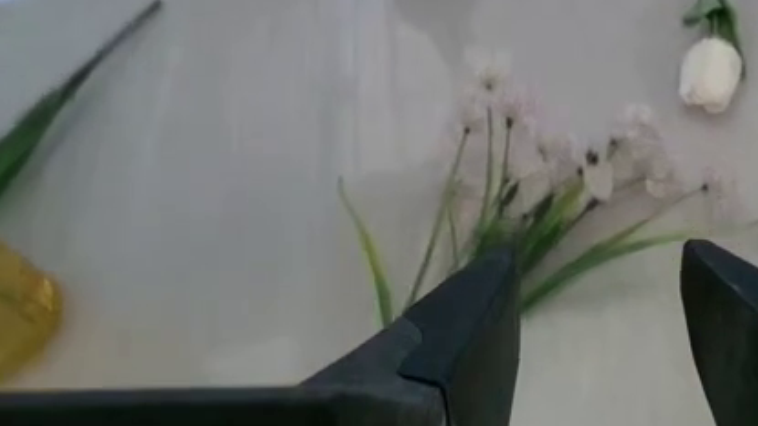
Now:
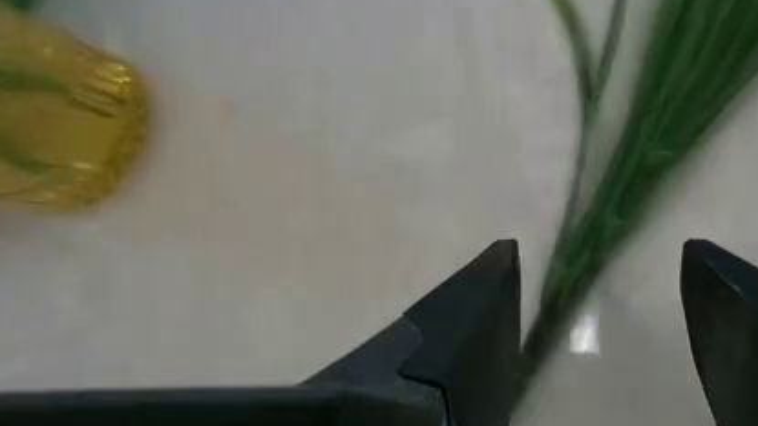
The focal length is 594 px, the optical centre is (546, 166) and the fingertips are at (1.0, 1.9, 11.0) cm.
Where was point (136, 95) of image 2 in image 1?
[56, 301]
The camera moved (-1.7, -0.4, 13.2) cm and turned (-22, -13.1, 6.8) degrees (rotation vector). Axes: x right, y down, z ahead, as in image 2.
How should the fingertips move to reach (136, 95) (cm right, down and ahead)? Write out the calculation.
In image 1: (56, 301)
Lens distortion: small
With the camera's turn undone = (56, 301) rotated by (22, 13.1, -6.8) degrees = (263, 108)
Parallax in x = 263 - 136 = 127 px
Pixels from centre = 263 - 546 = -283 px
Depth = (focal length * move right - pixels from centre * move ahead) / parallax = (594 * (-1.7) - (-283) * 13.2) / 127 = (-1009.8 - (-3735.6)) / 127 = 2725.8 / 127 = 21.5 cm
Right of the camera ≈ -15.1 cm
Down from the camera ≈ -2.6 cm
From the fingertips = (right, down, depth) - fingertips = (-15.1, -2.6, 21.5) - (1.0, 1.9, 11.0) = (-16.1, -4.5, 10.5) cm
Would closing now pinch that exact spot? no
